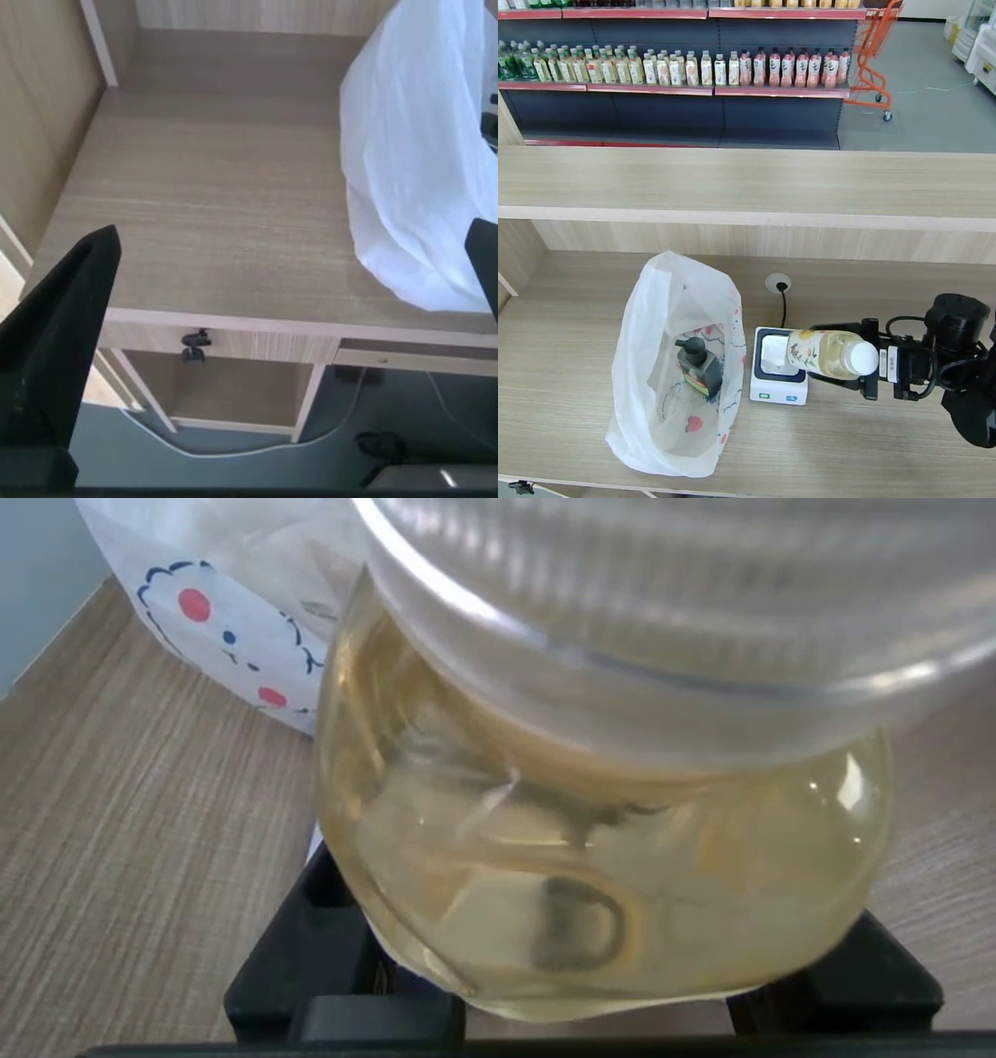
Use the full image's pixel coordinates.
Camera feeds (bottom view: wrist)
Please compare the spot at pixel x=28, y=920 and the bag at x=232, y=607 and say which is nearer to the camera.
the spot at pixel x=28, y=920
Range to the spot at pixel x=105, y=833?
18.5 cm
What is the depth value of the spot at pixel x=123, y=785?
19.8 cm
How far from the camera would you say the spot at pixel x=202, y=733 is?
23.0 cm
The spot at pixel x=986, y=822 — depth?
30.8 cm
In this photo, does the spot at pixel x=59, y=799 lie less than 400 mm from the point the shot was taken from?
yes
